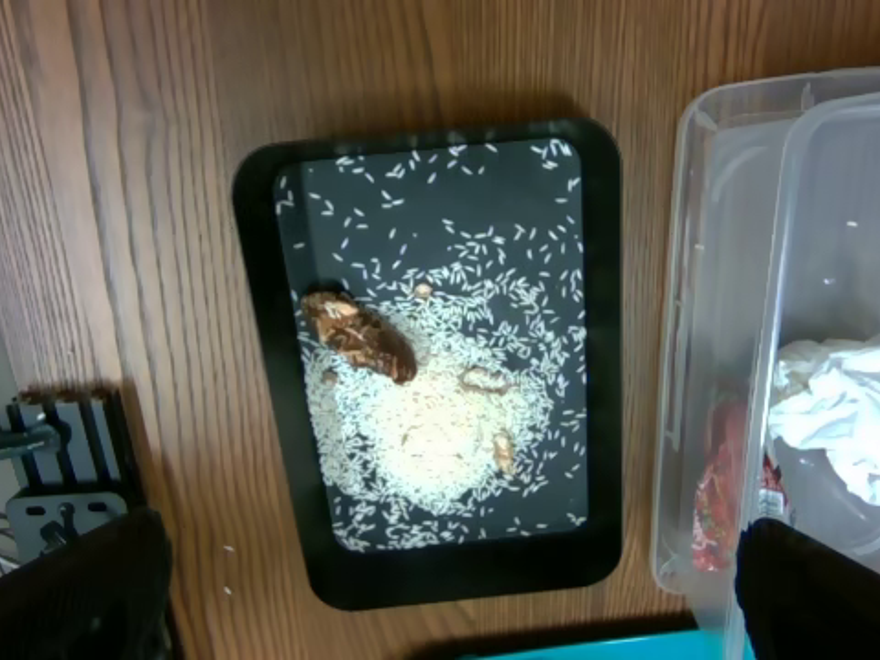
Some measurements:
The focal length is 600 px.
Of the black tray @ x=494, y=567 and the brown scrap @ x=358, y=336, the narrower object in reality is the brown scrap.
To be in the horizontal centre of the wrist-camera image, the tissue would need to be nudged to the left.
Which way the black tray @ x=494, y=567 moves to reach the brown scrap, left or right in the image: left.
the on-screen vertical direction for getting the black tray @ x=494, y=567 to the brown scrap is up
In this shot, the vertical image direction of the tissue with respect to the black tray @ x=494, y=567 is up.
